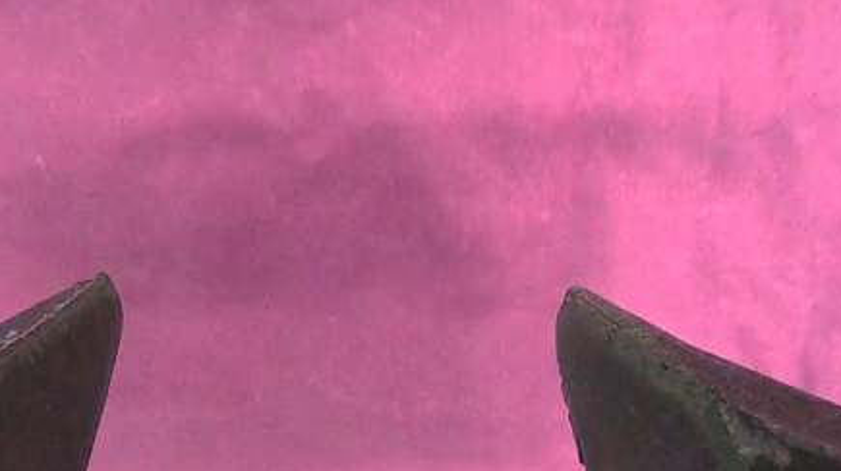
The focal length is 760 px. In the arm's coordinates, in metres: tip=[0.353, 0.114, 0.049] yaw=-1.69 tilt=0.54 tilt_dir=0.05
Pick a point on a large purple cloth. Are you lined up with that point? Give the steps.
Large purple cloth: pixel (352, 45)
Going straight down, the gripper lands at: (350, 236)
Error right in the image ≈ 0.001 m
Error up in the image ≈ 0.045 m
Image right, in the arm's axes = (cos(yaw), sin(yaw)) = (cos(-1.69), sin(-1.69)) = (-0.119, -0.993)
Image up, in the arm's axes = (-sin(yaw), cos(yaw)) = (0.993, -0.119)
Move = error right × image right + error up × image up = 0.001 × (-0.119, -0.993) + 0.045 × (0.993, -0.119) = (0.045, -0.006) m
New position = tip + move = (0.353, 0.114) + (0.045, -0.006) = (0.398, 0.108) m
Distance to move = √(0.045² + (-0.006)²) = 0.045 m
Lined up (within 0.02 m)? 0.045 ≥ 0.02, so no
